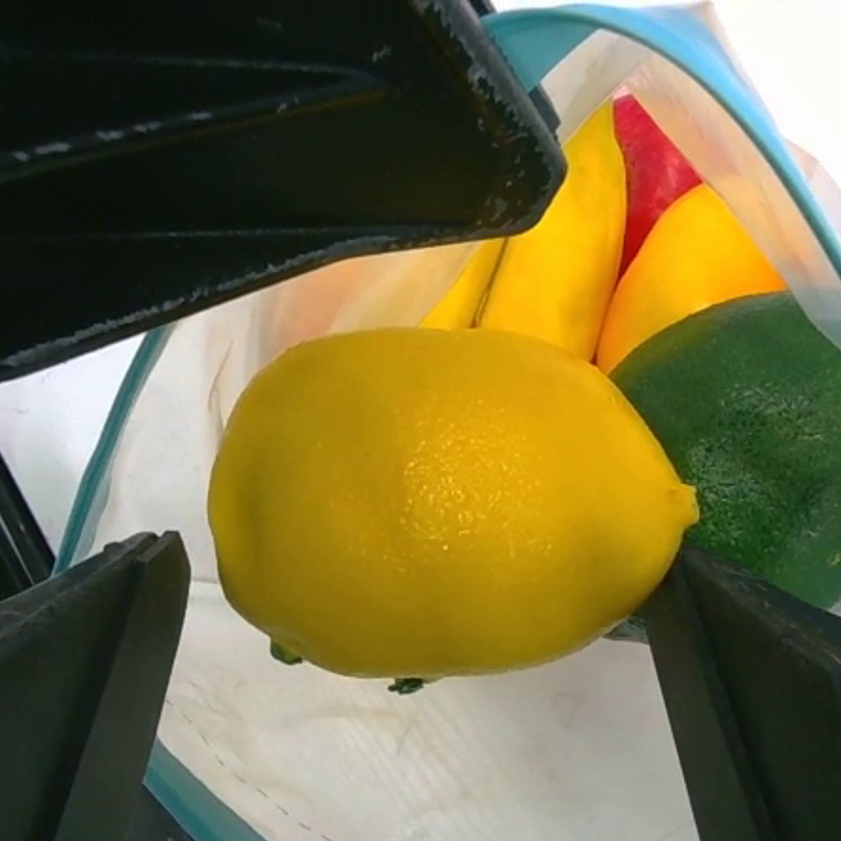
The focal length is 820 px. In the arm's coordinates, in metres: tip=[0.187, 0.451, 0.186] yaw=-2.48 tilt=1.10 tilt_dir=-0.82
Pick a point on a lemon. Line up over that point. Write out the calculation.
Lemon: at (454, 505)
Where the gripper would land: (412, 552)
Gap right in the picture ≈ 0.012 m
Gap up in the picture ≈ 0.003 m
Picture right, in the arm's axes = (cos(yaw), sin(yaw)) = (cos(-2.48), sin(-2.48)) = (-0.789, -0.614)
Picture up, in the arm's axes = (-sin(yaw), cos(yaw)) = (0.614, -0.789)
Move = gap right × picture right + gap up × picture up = 0.012 × (-0.789, -0.614) + 0.003 × (0.614, -0.789) = (-0.008, -0.010) m
New position = tip + move = (0.187, 0.451) + (-0.008, -0.010) = (0.179, 0.441) m
Length of the move = √((-0.008)² + (-0.010)²) = 0.013 m
Lined up already (within 0.02 m)? 0.013 < 0.02, so yes
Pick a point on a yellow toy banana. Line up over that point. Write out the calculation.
Yellow toy banana: at (549, 297)
Where the gripper would land: (412, 552)
Gap right in the picture ≈ 0.025 m
Gap up in the picture ≈ 0.077 m
Picture right, in the arm's axes = (cos(yaw), sin(yaw)) = (cos(-2.48), sin(-2.48)) = (-0.789, -0.614)
Picture up, in the arm's axes = (-sin(yaw), cos(yaw)) = (0.614, -0.789)
Move = gap right × picture right + gap up × picture up = 0.025 × (-0.789, -0.614) + 0.077 × (0.614, -0.789) = (0.028, -0.076) m
New position = tip + move = (0.187, 0.451) + (0.028, -0.076) = (0.215, 0.375) m
Length of the move = √(0.028² + (-0.076)²) = 0.081 m
Lined up already (within 0.02 m)? 0.081 ≥ 0.02, so no
